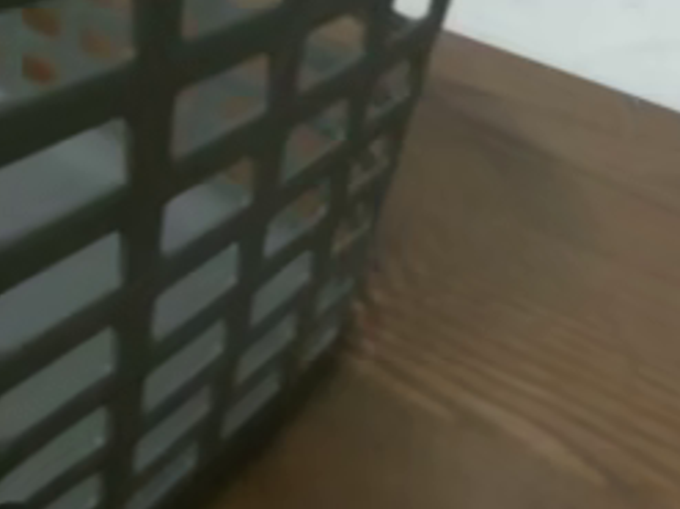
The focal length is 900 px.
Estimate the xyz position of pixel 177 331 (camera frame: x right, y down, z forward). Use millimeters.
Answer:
(-33, 16, 192)

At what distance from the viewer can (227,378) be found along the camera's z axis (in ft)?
0.765

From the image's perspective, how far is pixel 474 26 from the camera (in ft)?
2.079

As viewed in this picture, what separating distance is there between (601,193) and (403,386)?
202 millimetres

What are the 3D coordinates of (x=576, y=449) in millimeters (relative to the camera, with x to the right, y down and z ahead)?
(90, 74, 330)

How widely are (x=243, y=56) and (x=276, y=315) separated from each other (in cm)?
9.3

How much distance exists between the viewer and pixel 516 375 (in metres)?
0.359

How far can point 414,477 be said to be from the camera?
0.312 meters

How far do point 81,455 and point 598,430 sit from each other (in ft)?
0.707

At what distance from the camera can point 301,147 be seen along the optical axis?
22.0 cm

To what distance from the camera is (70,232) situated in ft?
0.476

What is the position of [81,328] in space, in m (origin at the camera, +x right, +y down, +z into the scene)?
(-0.044, 0.013, 0.162)

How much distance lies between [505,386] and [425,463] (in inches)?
2.15

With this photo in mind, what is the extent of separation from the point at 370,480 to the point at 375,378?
0.050 m

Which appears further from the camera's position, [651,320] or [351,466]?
[651,320]

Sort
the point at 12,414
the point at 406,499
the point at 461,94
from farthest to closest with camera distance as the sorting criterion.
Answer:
1. the point at 461,94
2. the point at 406,499
3. the point at 12,414

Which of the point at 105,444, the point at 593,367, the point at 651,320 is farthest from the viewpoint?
the point at 651,320

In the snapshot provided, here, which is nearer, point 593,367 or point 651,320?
point 593,367

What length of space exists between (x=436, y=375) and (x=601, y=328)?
0.288 ft

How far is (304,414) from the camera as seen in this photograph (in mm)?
330

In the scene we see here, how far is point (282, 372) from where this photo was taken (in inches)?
10.65

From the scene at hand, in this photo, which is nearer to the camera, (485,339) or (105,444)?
(105,444)

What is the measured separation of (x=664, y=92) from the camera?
0.591 metres
